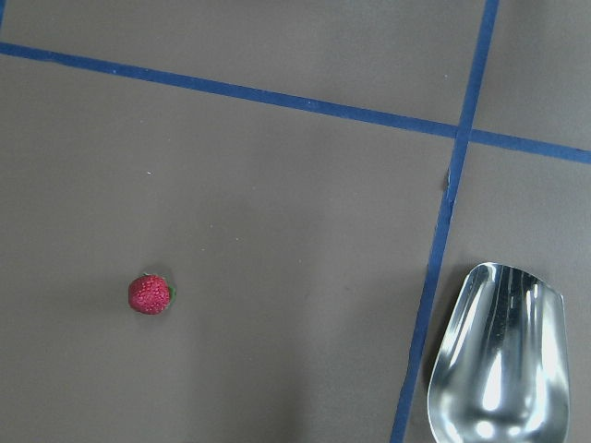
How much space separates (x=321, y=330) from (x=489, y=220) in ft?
0.515

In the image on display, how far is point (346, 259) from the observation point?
1.111 ft

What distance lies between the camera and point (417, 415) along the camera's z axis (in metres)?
0.336

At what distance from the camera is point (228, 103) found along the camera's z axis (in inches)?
13.57

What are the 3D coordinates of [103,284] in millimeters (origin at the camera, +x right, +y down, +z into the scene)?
(-160, 54, 355)

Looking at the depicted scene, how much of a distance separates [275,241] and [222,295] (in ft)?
0.205

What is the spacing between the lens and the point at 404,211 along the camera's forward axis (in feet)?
1.098

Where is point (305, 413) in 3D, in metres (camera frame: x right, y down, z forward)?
(0.007, 0.156, 0.343)

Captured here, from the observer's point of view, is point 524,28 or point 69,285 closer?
point 524,28

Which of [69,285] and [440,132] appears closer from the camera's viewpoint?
[440,132]

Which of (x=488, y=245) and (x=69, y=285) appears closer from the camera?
(x=488, y=245)

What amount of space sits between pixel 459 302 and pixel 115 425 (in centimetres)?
29.6

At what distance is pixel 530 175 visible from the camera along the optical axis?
327 millimetres

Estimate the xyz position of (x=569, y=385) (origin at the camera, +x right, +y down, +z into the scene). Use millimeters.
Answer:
(209, 127, 326)

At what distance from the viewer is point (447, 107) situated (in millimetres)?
331

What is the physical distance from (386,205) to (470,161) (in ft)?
0.237

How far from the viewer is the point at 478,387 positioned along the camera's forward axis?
0.316 meters

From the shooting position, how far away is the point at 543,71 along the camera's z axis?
326mm

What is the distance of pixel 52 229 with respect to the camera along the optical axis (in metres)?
0.357

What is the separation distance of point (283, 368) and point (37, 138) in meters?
0.280

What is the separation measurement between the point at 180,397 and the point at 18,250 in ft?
0.606
